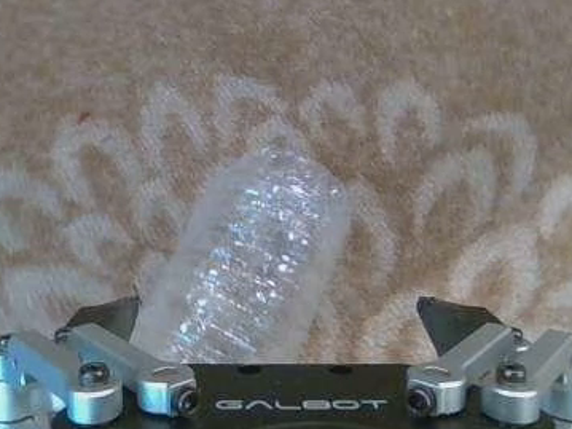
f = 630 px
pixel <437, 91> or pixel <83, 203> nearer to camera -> pixel <83, 203>
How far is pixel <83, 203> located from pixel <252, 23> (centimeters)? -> approximately 14.4 cm
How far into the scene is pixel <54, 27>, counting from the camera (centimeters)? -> approximately 33.8 cm
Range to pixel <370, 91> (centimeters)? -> approximately 34.1 cm
